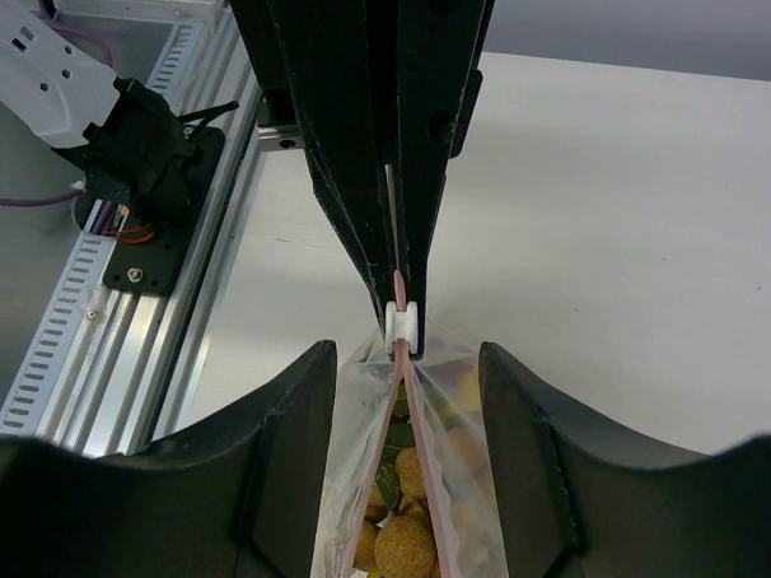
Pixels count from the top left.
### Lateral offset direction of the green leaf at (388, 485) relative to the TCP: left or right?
left

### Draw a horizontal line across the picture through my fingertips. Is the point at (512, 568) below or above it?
below

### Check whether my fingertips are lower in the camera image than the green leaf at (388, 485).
no

